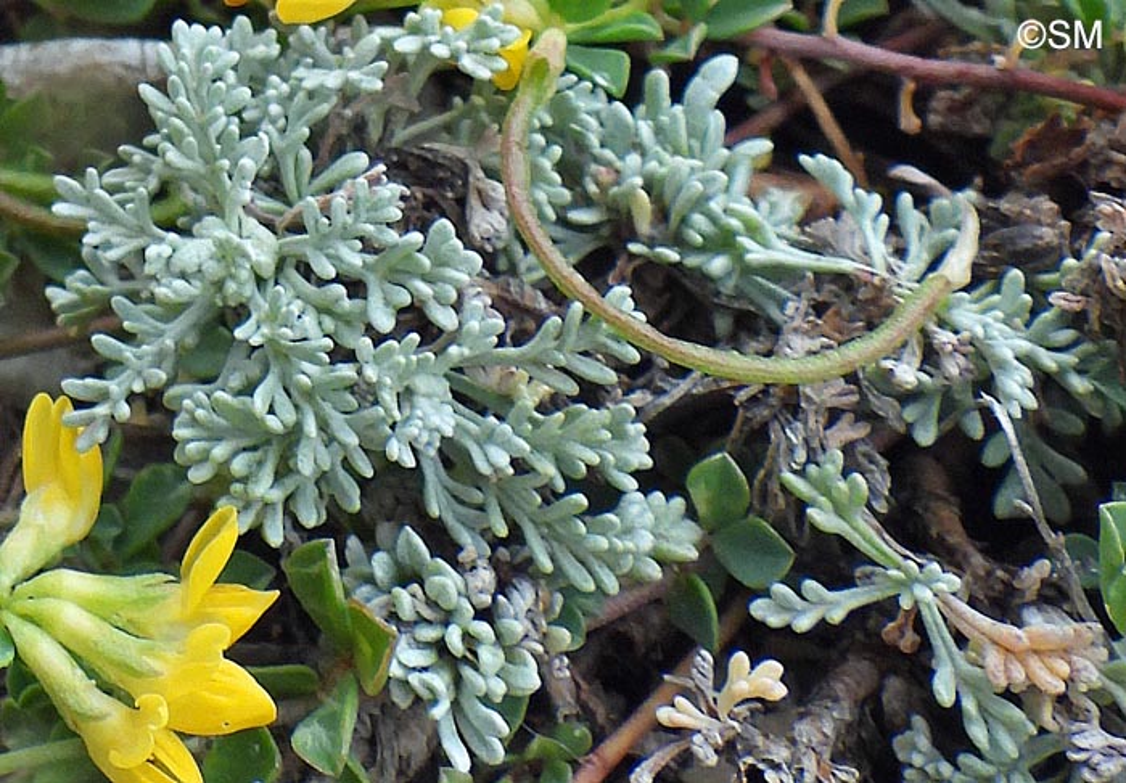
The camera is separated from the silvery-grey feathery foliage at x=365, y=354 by 12 cm.
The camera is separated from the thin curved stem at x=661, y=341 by 12 cm.
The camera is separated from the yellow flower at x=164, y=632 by 11 cm.
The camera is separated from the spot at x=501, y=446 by 12 cm.
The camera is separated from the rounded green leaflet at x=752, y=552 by 12 cm.
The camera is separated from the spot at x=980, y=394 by 13 cm.
